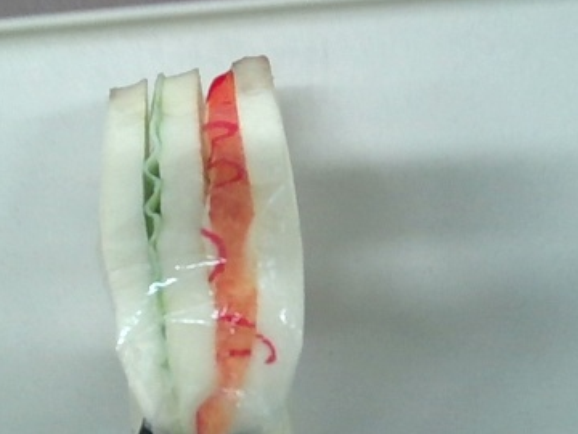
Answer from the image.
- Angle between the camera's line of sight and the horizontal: 77°
